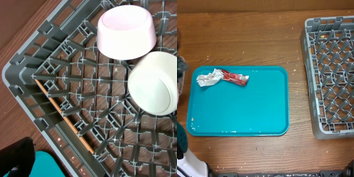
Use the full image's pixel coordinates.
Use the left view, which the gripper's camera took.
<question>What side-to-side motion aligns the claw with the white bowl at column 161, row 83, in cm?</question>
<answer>Maybe 8.0 centimeters to the right.</answer>
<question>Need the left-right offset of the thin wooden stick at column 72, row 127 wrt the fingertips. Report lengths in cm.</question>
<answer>Estimate: 9.2 centimeters to the left.</answer>
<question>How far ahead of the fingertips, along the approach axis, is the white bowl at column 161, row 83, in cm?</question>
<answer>Around 15.8 centimeters forward.</answer>
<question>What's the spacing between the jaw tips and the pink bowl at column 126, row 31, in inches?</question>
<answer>I'd put it at 8.3 inches.</answer>
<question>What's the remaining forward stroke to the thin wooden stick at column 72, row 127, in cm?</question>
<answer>Roughly 24.4 centimeters ahead of the tips.</answer>
